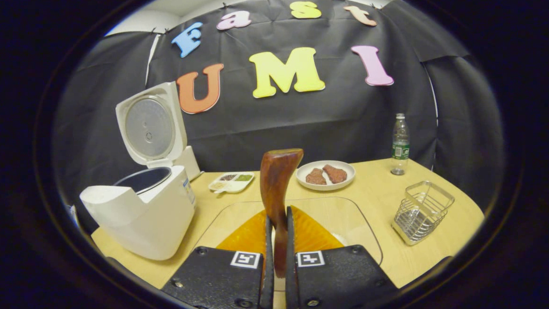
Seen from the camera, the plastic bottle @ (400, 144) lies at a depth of 14 in.
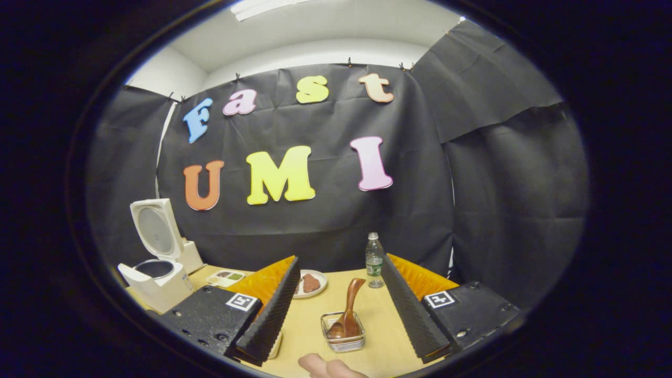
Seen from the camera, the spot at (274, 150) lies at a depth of 33 in.
